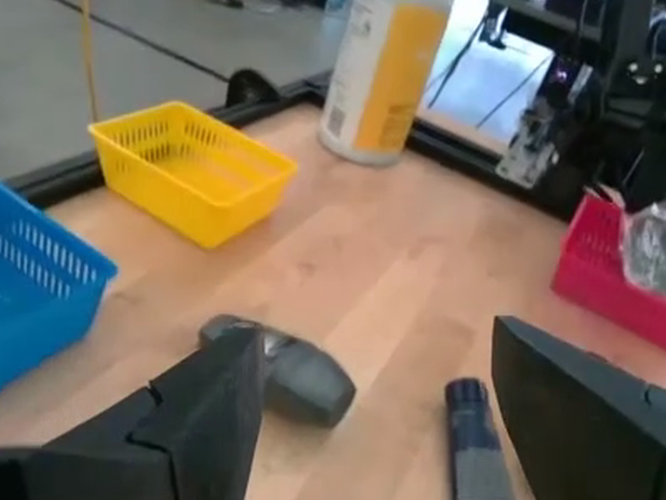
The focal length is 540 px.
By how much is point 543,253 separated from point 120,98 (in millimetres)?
2402

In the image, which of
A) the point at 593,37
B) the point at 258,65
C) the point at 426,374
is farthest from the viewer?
the point at 258,65

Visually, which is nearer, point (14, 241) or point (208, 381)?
point (208, 381)

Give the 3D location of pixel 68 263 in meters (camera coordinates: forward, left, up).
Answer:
(0.344, 0.171, -0.008)

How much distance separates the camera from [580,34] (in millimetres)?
1018

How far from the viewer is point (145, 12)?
11.840ft

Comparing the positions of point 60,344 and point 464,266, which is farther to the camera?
point 464,266

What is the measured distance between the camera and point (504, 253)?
1.866 ft

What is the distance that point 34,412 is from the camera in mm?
301

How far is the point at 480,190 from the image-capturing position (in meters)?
0.68

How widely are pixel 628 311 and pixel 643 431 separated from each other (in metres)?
0.50

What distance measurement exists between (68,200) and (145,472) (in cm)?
45.9

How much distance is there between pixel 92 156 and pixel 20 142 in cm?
186.1

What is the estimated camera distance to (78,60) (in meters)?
2.74

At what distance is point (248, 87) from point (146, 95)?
6.972 feet

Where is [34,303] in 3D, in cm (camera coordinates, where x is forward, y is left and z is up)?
(35.4, 19.9, -3.5)

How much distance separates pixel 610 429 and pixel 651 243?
19.64 inches

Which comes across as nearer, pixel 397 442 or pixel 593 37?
pixel 397 442

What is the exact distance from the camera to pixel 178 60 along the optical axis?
3.07 metres

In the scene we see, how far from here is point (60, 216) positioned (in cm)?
43.7

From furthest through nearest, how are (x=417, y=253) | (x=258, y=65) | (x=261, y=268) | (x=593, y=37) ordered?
(x=258, y=65), (x=593, y=37), (x=417, y=253), (x=261, y=268)

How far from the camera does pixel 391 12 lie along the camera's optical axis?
0.55 meters

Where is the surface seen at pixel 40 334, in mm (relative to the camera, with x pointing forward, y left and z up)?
(295, 162, -47)
